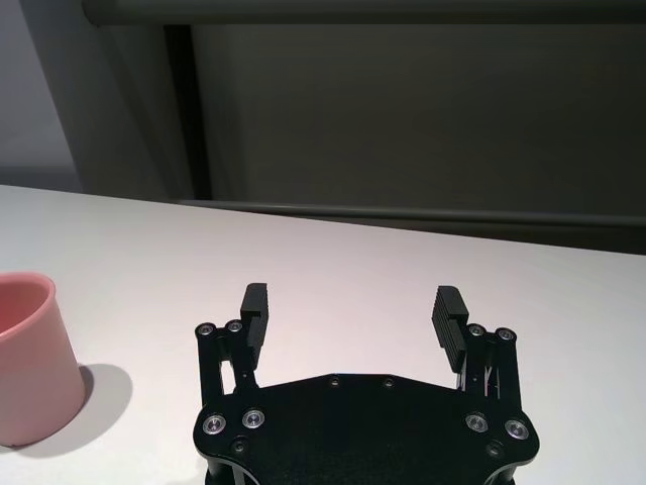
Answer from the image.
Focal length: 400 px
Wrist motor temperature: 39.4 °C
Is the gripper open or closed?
It is open

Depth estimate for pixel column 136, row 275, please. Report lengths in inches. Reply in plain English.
From where the picture was taken, pixel column 136, row 275 is about 14.7 inches away.

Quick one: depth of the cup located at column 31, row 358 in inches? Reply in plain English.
From the viewpoint of this photo, the cup located at column 31, row 358 is 8.0 inches away.

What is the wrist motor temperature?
The wrist motor temperature is 39.4 °C.

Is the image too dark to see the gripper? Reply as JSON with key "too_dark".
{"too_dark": false}

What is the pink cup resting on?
A white surface

